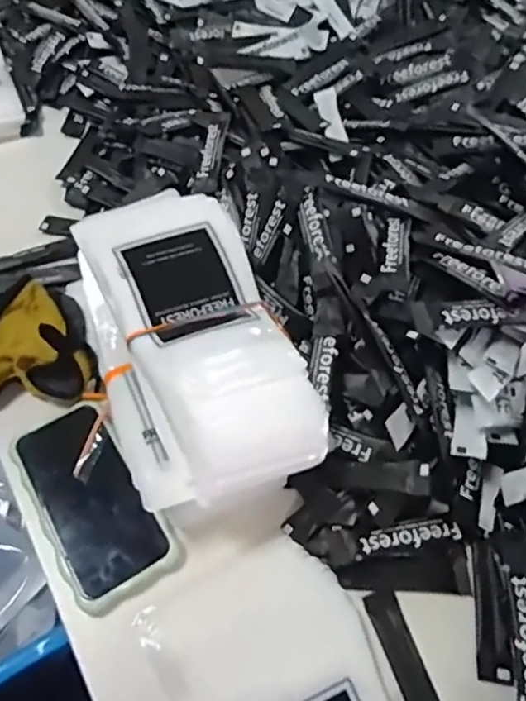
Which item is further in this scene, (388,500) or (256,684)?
(388,500)

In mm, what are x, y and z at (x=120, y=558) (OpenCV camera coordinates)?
(-103, 150, 431)

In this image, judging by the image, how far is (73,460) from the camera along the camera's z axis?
465 mm

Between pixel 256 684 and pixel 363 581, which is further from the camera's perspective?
pixel 363 581

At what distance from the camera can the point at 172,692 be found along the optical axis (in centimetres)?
39.0

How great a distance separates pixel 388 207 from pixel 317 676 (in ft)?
1.212

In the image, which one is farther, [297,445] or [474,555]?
[474,555]

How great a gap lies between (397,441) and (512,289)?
13.9cm

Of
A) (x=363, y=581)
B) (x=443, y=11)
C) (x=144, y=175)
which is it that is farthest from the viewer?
(x=443, y=11)

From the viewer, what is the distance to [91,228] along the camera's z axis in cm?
49.7

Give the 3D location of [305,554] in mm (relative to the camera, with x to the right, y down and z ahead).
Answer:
(31, 150, 445)

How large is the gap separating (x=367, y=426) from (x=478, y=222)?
0.213 meters

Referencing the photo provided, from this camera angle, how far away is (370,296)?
19.41 inches

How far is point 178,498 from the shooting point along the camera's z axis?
0.409 meters

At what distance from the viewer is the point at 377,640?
0.420 meters

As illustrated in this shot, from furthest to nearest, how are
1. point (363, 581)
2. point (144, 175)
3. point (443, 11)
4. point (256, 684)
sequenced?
point (443, 11) → point (144, 175) → point (363, 581) → point (256, 684)

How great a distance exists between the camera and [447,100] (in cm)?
66.0

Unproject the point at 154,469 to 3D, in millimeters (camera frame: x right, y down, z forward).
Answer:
(-77, 84, 420)

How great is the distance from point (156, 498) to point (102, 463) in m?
0.074

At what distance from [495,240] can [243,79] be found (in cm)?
37.3

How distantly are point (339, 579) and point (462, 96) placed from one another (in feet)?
1.709

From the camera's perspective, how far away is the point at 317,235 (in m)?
0.498

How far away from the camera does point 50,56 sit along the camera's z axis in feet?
2.432
